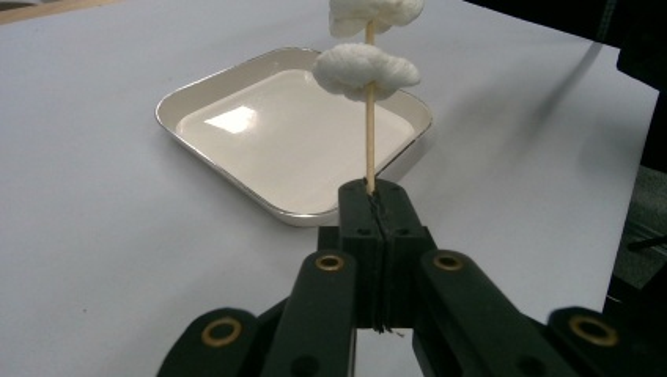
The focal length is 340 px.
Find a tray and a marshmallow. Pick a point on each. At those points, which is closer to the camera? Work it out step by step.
Tray: at (274, 131), depth ≈ 24.3 cm
Marshmallow: at (354, 65), depth ≈ 10.3 cm
Depths: 10.3 < 24.3
Answer: marshmallow
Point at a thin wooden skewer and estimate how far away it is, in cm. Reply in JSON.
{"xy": [368, 88], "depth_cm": 11.4}
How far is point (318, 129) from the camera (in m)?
0.248
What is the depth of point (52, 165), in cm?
20.3
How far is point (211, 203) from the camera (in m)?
0.195
